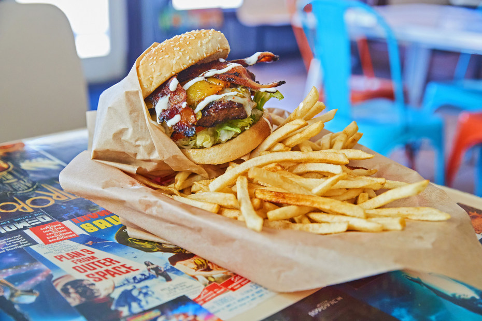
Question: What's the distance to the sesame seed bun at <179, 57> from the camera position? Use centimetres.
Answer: 56.0 centimetres.

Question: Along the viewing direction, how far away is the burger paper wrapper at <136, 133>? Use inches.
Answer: The camera is 22.0 inches from the burger paper wrapper at <136, 133>.

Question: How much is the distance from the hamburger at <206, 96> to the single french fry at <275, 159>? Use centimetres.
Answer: 9.2 centimetres or so.

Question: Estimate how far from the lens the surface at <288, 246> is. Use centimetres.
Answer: The surface at <288, 246> sits about 44.0 centimetres away.

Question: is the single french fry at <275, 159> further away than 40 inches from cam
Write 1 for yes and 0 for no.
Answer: 0

